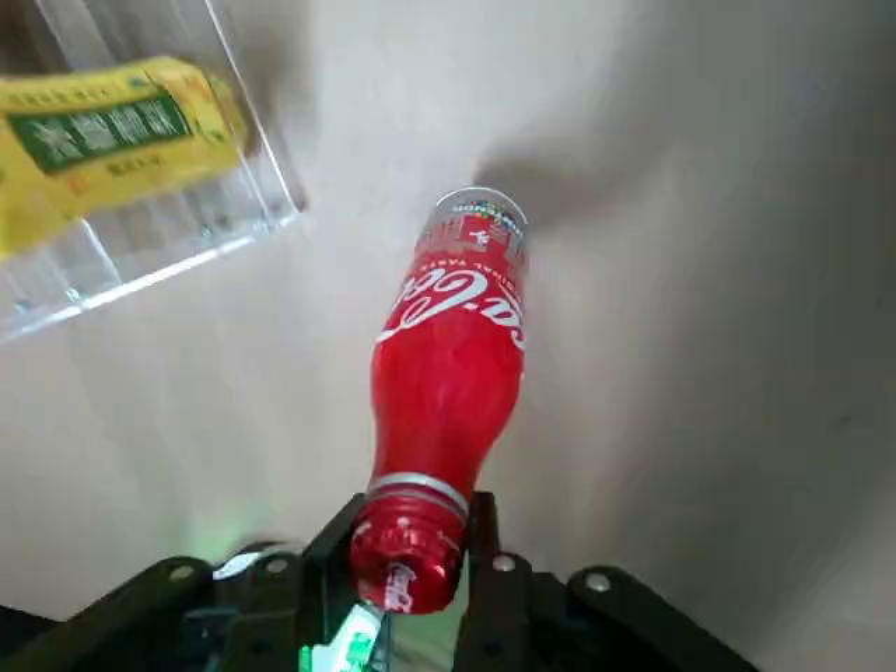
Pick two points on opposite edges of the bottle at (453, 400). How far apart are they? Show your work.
Physical size ≈ 4.4 cm
Edges: (371, 391), (513, 408)
Apparent size = √((513 − 371)² + (408 − 391)²) = 143 px
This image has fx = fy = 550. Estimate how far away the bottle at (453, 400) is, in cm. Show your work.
Depth = focal length × physical size / apparent size = 550 × 4.4 / 143 = 16.9 cm
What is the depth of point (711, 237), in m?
0.29
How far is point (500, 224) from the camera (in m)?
0.23
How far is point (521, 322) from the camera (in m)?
0.19
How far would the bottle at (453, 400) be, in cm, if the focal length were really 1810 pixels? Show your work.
Depth = focal length × physical size / apparent size = 1810 × 4.4 / 143 = 55.7 cm
